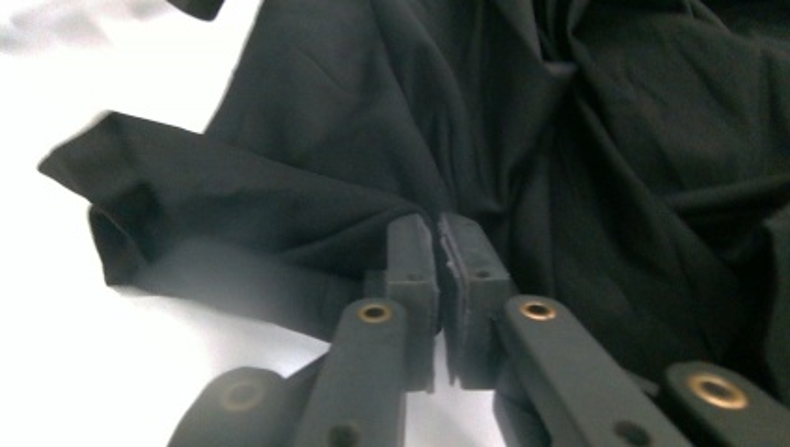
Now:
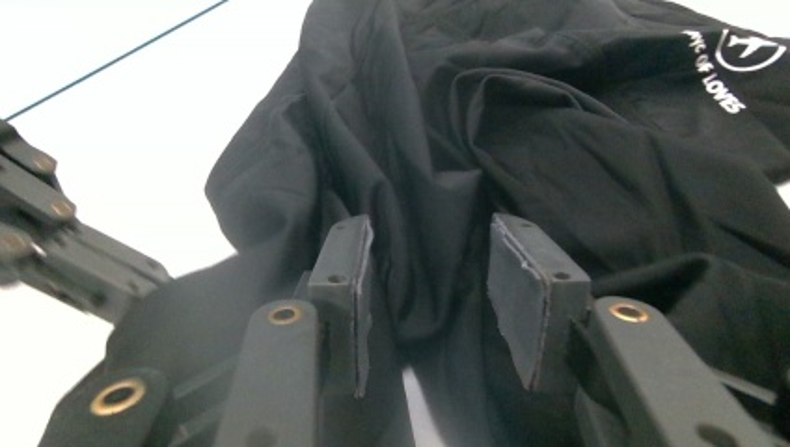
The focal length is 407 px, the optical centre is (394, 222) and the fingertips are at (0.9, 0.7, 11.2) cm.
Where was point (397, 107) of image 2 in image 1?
out of view
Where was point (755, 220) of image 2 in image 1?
out of view
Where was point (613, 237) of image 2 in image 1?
[700, 150]
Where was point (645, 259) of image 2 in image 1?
[728, 178]
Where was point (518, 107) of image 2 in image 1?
[625, 8]
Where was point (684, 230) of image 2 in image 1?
[780, 152]
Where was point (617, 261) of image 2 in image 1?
[697, 177]
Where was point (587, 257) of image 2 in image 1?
[666, 168]
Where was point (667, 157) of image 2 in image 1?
[779, 79]
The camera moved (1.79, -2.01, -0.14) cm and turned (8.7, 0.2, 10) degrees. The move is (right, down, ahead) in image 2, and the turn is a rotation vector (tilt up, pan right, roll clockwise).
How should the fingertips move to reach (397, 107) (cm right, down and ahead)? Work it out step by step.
Match in image 1: out of view, so can't triangulate
Depth ≈ 15.4 cm
Right of the camera = (x - centre x) * depth / focal length = (397 - 394) * 15.4 / 407 = 0.1 cm
Down from the camera = (y - centre y) * depth / focal length = (107 - 222) * 15.4 / 407 = -4.4 cm
From the fingertips = (right, down, depth) - fingertips = (0.1, -4.4, 15.4) - (0.9, 0.7, 11.2) = (-0.8, -5.1, 4.2) cm
Would the fingertips close on that exact spot? no
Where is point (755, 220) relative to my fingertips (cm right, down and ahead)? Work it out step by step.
Match in image 1: out of view, so can't triangulate
Depth ≈ 10.7 cm
Right of the camera = (x - centre x) * depth / focal length = (755 - 394) * 10.7 / 407 = 9.5 cm
Down from the camera = (y - centre y) * depth / focal length = (220 - 222) * 10.7 / 407 = -0.1 cm
From the fingertips = (right, down, depth) - fingertips = (9.5, -0.1, 10.7) - (0.9, 0.7, 11.2) = (8.6, -0.8, -0.5) cm
Would the fingertips close on that exact spot? no
